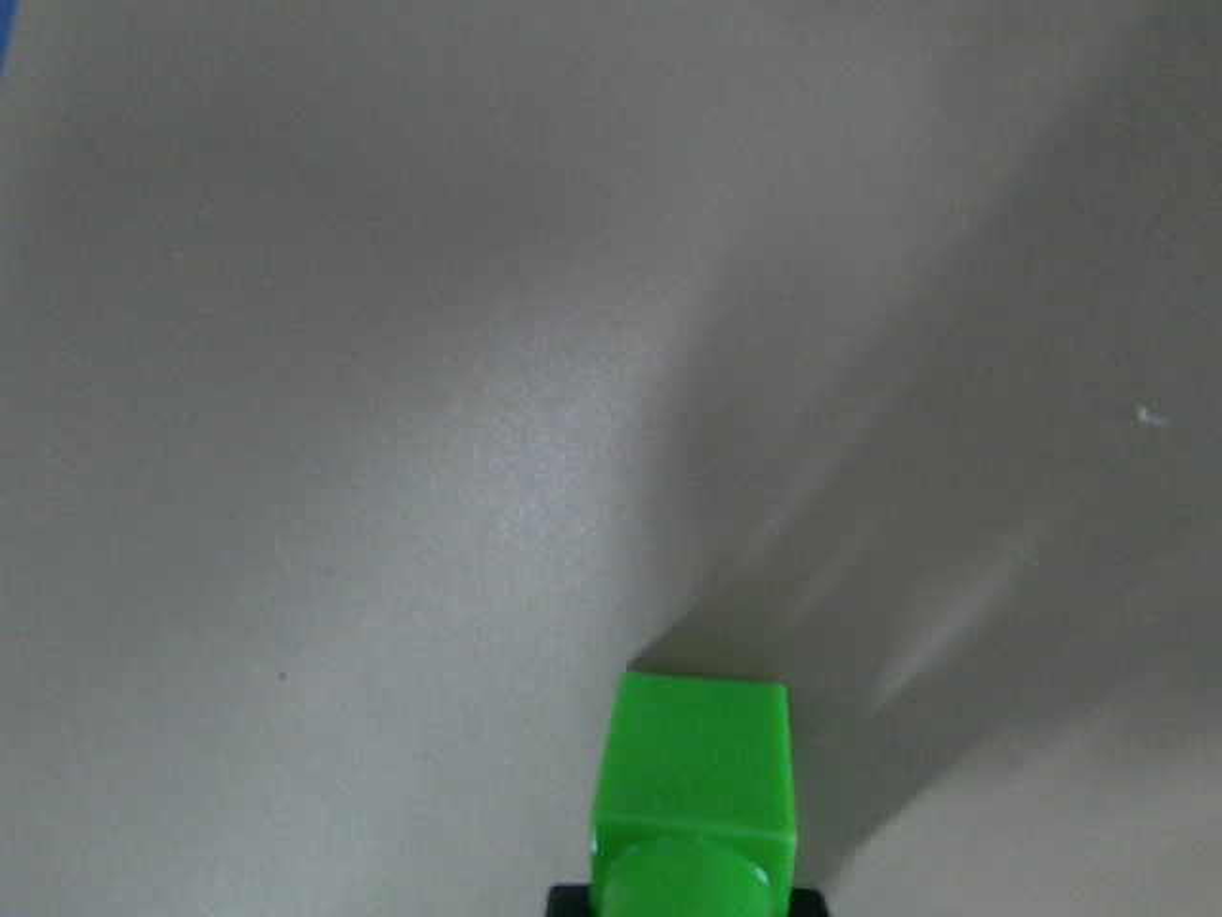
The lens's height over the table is 5.6 inches.
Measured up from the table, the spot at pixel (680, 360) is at 0.0 inches.
